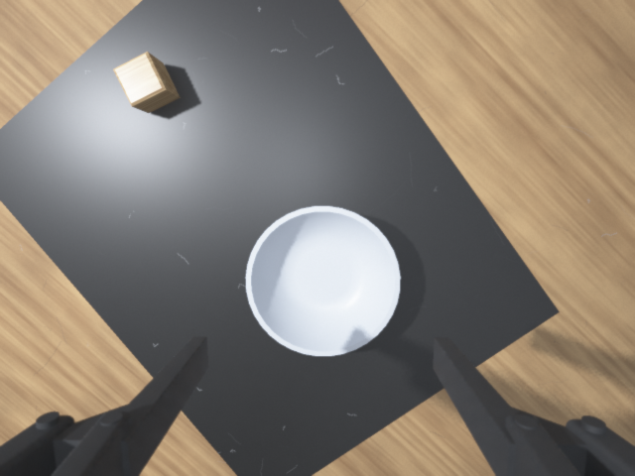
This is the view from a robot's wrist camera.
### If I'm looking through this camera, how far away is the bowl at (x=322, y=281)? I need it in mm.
236 mm

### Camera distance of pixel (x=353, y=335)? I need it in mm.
223 mm

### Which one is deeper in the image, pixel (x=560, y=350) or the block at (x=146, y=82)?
pixel (x=560, y=350)

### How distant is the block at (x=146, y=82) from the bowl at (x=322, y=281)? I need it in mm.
154 mm

